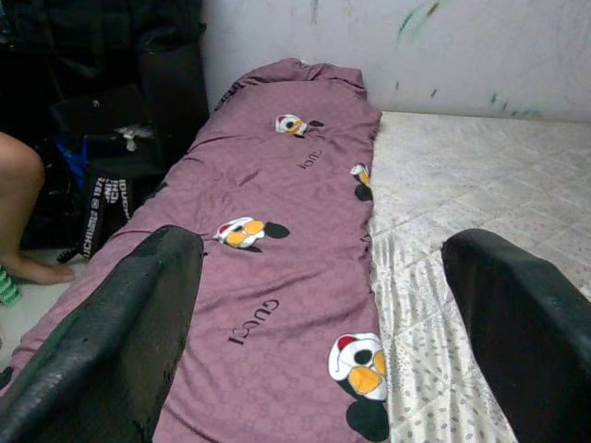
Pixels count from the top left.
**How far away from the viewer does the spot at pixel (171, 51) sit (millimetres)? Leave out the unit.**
1004

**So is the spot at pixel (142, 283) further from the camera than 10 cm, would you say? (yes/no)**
No.

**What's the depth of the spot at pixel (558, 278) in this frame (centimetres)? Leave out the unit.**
7.0

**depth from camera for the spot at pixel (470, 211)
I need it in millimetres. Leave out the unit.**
793

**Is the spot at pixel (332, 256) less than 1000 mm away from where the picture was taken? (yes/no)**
Yes.

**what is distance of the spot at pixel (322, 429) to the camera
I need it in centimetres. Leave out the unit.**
41.6

